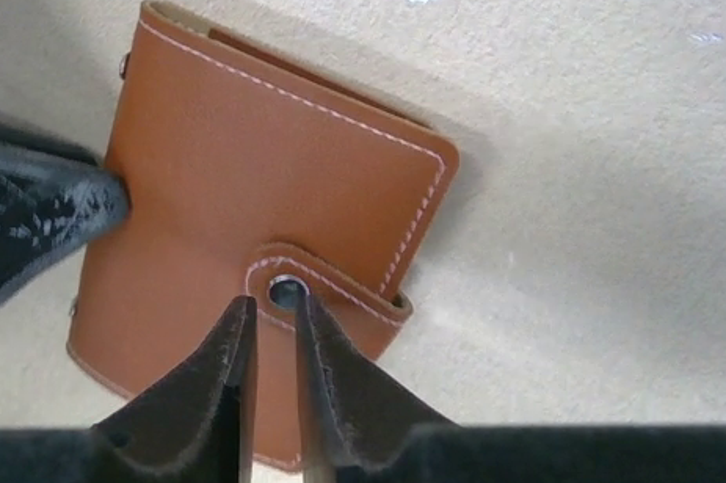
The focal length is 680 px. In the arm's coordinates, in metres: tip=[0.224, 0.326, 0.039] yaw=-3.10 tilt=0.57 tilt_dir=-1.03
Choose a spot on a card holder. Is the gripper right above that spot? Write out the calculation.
Card holder: pixel (286, 179)
Spot straight below the gripper: (288, 288)
Error right in the image ≈ -0.002 m
Error up in the image ≈ 0.025 m
Image right, in the arm's axes = (cos(yaw), sin(yaw)) = (cos(-3.10), sin(-3.10)) = (-0.999, -0.042)
Image up, in the arm's axes = (-sin(yaw), cos(yaw)) = (0.042, -0.999)
Move = error right · image right + error up · image up = -0.002 · (-0.999, -0.042) + 0.025 · (0.042, -0.999) = (0.003, -0.025) m
New position = tip + move = (0.224, 0.326) + (0.003, -0.025) = (0.227, 0.301) m
Distance to move = √(0.003² + (-0.025)²) = 0.025 m
Lined up (within 0.02 m)? 0.025 ≥ 0.02, so no
